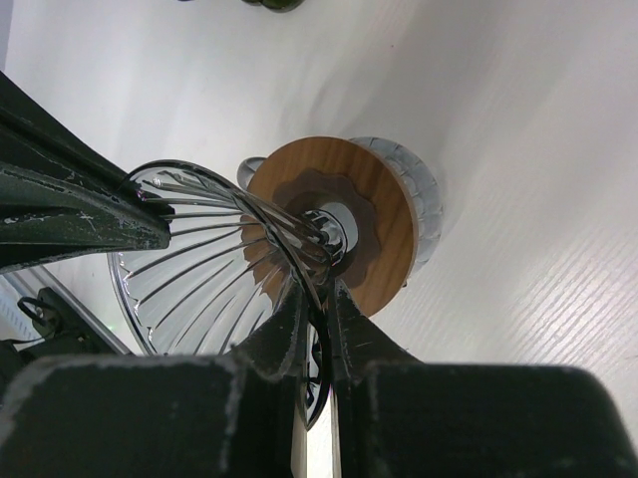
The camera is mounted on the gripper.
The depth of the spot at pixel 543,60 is 9 inches.
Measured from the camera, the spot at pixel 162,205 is 6 inches away.
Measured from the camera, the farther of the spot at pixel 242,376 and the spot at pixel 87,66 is the spot at pixel 87,66.
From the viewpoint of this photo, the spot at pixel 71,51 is 16 inches away.
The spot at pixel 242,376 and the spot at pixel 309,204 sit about 7 inches from each other.
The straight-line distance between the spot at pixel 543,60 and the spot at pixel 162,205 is 9 inches.
